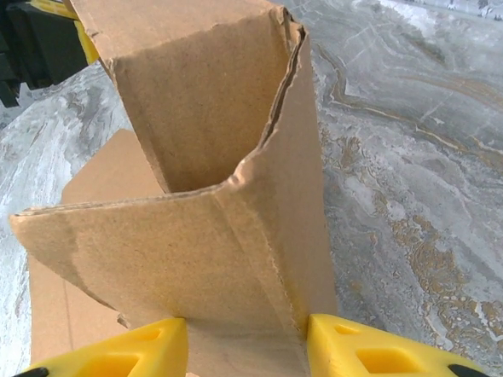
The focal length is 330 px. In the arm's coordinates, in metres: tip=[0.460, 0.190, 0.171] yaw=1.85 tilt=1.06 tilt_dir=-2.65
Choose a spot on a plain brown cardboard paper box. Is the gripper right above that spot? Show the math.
Plain brown cardboard paper box: pixel (226, 253)
Going straight down, the gripper lands at: (247, 331)
Error right in the image ≈ 0.008 m, after correcting for the viewing angle (in raw pixels, the point is left of the landing spot)
Error up in the image ≈ 0.008 m
Image right, in the arm's axes = (cos(yaw), sin(yaw)) = (cos(1.85), sin(1.85)) = (-0.276, 0.961)
Image up, in the arm's axes = (-sin(yaw), cos(yaw)) = (-0.961, -0.276)
Move = error right × image right + error up × image up = 0.008 × (-0.276, 0.961) + 0.008 × (-0.961, -0.276) = (-0.010, 0.005) m
Target = tip + move = (0.460, 0.190) + (-0.010, 0.005) = (0.450, 0.195) m
Distance to move = √((-0.010)² + 0.005²) = 0.011 m
Lined up (within 0.02 m)? 0.011 < 0.02, so yes
